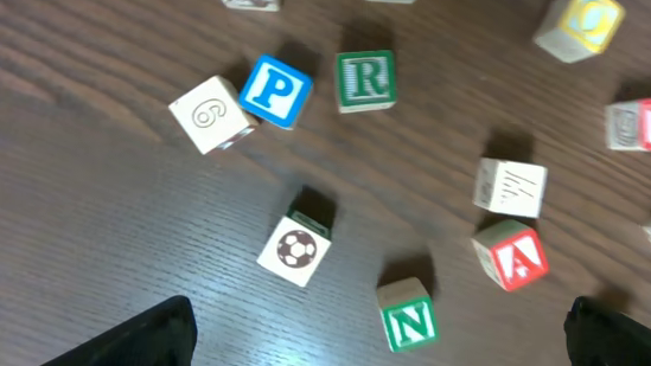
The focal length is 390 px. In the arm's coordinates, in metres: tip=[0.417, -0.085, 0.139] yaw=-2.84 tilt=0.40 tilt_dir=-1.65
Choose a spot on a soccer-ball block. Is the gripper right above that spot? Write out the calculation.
Soccer-ball block: pixel (295, 249)
Where the gripper would land: (340, 217)
Error right in the picture ≈ -0.026 m
Error up in the picture ≈ -0.012 m
Picture right, in the arm's axes = (cos(yaw), sin(yaw)) = (cos(-2.84), sin(-2.84)) = (-0.955, -0.297)
Picture up, in the arm's axes = (-sin(yaw), cos(yaw)) = (0.297, -0.955)
Move = error right × picture right + error up × picture up = -0.026 × (-0.955, -0.297) + (-0.012) × (0.297, -0.955) = (0.021, 0.019) m
Target = tip + move = (0.417, -0.085) + (0.021, 0.019) = (0.438, -0.066) m
Distance to move = √(0.021² + 0.019²) = 0.028 m
Lined up (within 0.02 m)? 0.028 ≥ 0.02, so no
